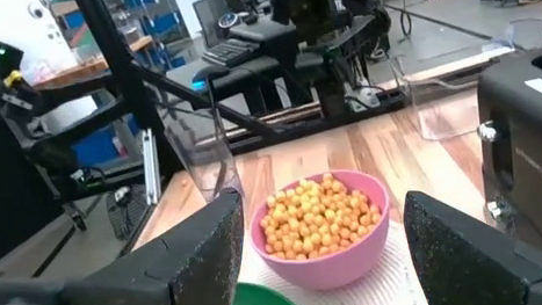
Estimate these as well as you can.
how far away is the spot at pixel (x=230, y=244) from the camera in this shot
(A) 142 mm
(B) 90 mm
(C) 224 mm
(B)
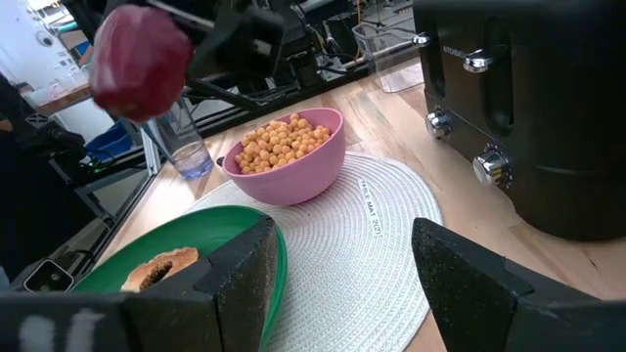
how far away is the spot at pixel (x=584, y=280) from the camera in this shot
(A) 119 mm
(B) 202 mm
(B)
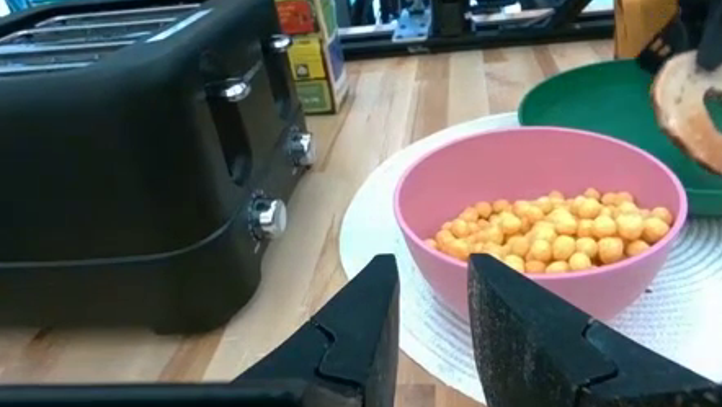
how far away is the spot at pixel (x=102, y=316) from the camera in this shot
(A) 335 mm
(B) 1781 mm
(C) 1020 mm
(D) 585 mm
(A)
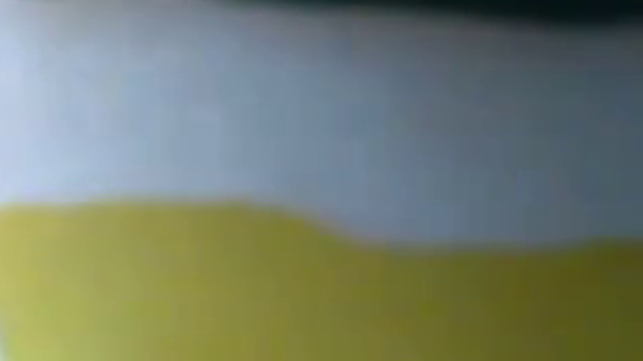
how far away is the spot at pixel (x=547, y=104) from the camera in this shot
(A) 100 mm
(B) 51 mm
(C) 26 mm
(B)
